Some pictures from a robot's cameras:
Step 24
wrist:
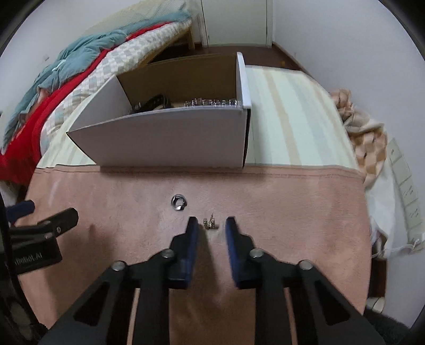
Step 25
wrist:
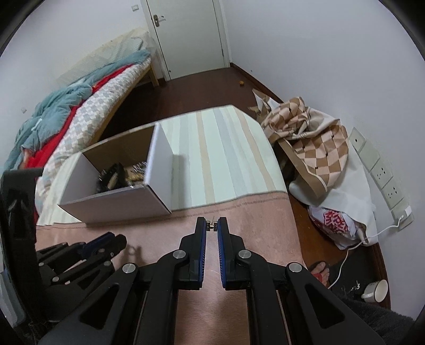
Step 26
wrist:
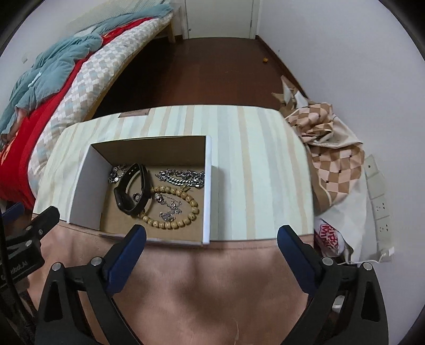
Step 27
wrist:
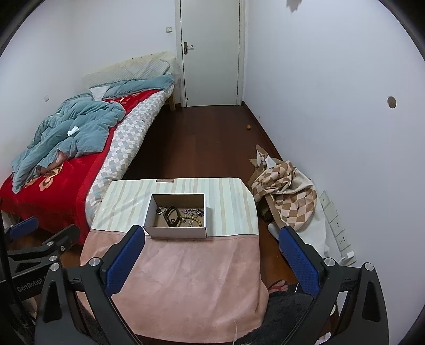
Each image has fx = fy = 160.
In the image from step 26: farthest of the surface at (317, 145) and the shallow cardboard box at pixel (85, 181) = the surface at (317, 145)
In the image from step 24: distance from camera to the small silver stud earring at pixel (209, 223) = 5.1 inches
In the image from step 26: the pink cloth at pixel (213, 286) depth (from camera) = 7.0 inches
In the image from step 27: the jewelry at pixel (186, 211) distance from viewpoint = 20.9 inches
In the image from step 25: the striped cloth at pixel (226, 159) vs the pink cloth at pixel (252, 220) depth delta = 2.5 inches
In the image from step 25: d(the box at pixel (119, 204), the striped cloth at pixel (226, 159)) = 6.6 inches
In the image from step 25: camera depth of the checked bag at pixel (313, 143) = 21.6 inches
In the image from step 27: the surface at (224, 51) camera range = 67.9 inches
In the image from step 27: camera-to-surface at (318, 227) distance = 28.4 inches
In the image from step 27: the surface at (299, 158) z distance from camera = 40.1 inches
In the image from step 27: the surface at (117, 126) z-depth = 35.8 inches
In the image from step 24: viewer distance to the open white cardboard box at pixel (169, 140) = 4.9 inches
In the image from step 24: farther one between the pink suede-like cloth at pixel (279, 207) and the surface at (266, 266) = the pink suede-like cloth at pixel (279, 207)
